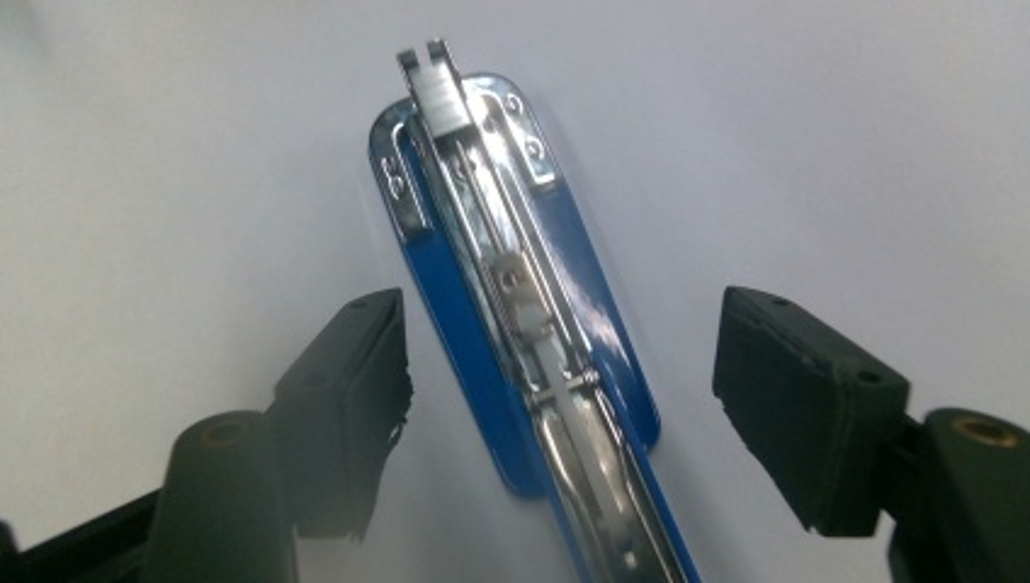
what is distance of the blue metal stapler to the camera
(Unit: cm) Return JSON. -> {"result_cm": 14.4}
